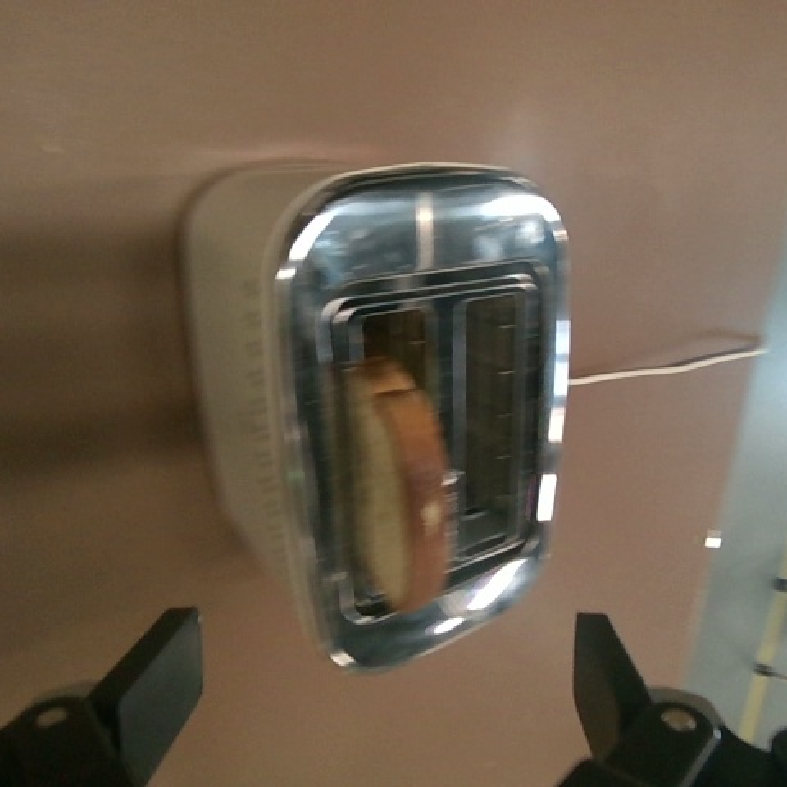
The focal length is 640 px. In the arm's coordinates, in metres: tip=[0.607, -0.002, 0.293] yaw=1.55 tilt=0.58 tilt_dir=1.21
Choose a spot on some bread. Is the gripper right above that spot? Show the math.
Bread: at (397, 477)
Going straight down, the gripper lands at: (171, 374)
Offset right in the picture ~ 0.044 m
Offset up in the picture ~ 0.002 m
Picture right, in the arm's axes = (cos(yaw), sin(yaw)) = (cos(1.55), sin(1.55)) = (0.021, 1.000)
Picture up, in the arm's axes = (-sin(yaw), cos(yaw)) = (-1.000, 0.021)
Move = offset right * picture right + offset up * picture up = 0.044 * (0.021, 1.000) + 0.002 * (-1.000, 0.021) = (-0.001, 0.044) m
Target = tip + move = (0.607, -0.002) + (-0.001, 0.044) = (0.606, 0.042) m
Length of the move = sqrt((-0.001)**2 + 0.044**2) = 0.044 m
Lined up (within 0.02 m)? 0.044 >= 0.02, so no
